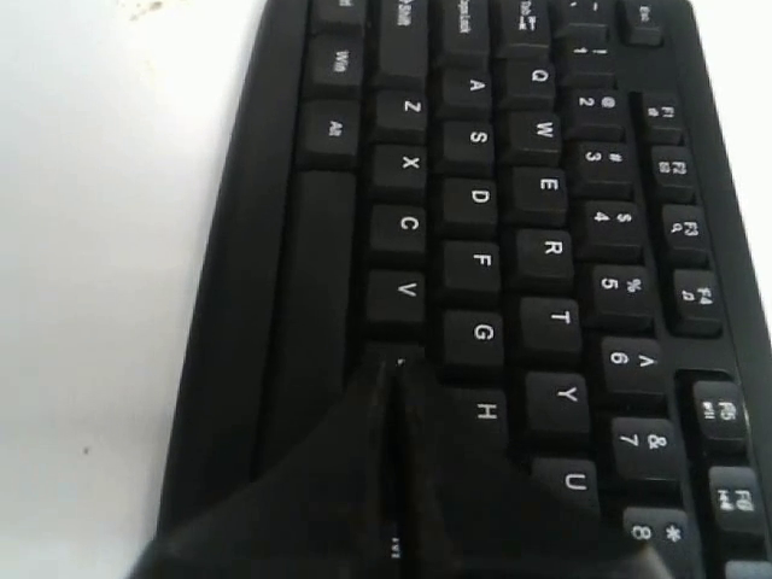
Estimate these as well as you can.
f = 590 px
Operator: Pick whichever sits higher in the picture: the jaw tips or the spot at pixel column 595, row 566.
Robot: The jaw tips.
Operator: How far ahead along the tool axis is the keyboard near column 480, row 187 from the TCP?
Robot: 2.3 inches forward.
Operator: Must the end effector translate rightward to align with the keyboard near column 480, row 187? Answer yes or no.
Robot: Yes.
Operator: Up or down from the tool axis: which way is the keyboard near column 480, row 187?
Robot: Up.
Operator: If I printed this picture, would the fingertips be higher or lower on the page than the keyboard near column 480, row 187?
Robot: Lower.
